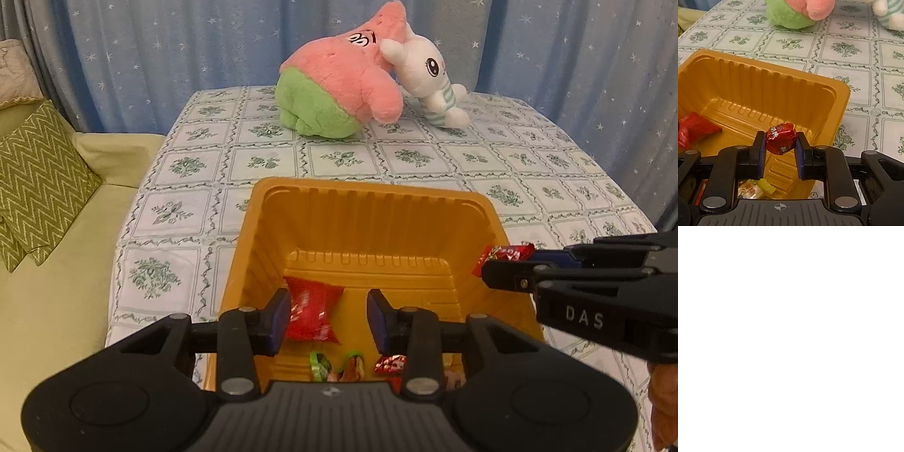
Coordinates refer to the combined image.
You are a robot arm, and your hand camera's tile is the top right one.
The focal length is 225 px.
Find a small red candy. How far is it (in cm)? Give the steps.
Location: (780, 140)
Endpoints: (781, 123), (781, 155)
Size in pixels = 155 - 123 = 32 px
Actual size ≈ 2.0 cm
Distance = focal length * actual size / size in pixels = 225 * 2.0 / 32 = 14.1 cm
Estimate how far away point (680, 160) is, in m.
0.081
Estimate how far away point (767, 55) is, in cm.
38.3
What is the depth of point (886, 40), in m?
0.382
